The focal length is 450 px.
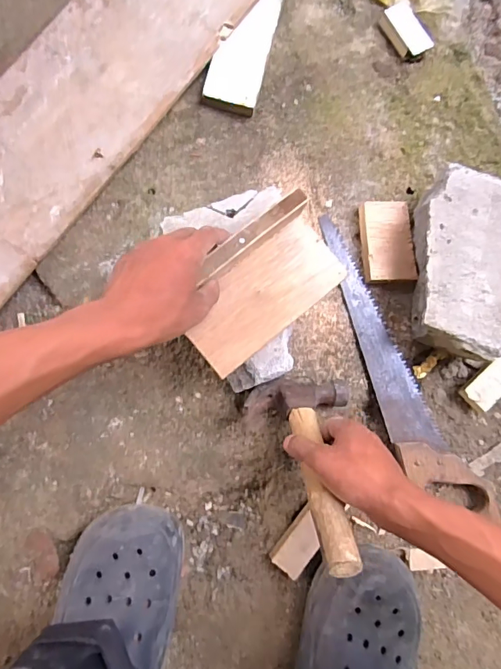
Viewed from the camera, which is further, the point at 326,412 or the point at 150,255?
the point at 326,412

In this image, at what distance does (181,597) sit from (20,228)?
0.459 meters

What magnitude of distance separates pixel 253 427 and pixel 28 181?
1.295ft

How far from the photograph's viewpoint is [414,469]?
0.519 metres

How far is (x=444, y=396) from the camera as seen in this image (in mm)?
557

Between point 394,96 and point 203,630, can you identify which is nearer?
point 203,630

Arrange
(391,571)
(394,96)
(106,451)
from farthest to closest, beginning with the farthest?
(394,96), (106,451), (391,571)

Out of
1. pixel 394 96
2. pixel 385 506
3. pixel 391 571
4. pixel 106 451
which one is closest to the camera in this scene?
pixel 385 506

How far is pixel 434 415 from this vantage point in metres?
0.549

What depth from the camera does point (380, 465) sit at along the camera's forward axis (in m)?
0.379

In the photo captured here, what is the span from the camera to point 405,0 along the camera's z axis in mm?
603

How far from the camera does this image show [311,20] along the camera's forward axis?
603mm

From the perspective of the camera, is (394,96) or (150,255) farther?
(394,96)

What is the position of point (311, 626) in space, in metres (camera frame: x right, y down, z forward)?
(0.063, 0.304, 0.467)

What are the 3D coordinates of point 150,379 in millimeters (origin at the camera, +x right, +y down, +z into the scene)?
(-117, 52, 526)

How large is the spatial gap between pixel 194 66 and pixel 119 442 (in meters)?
0.467

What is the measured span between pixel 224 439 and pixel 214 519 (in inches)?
3.69

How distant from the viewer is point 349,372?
545 millimetres

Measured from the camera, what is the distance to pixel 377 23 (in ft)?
1.996

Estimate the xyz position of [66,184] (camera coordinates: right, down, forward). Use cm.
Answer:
(-22.1, -18.0, 53.8)

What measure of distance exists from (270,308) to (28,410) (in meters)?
0.304

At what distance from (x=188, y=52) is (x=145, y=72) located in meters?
0.060

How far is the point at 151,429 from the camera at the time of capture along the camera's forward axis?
51.7 cm
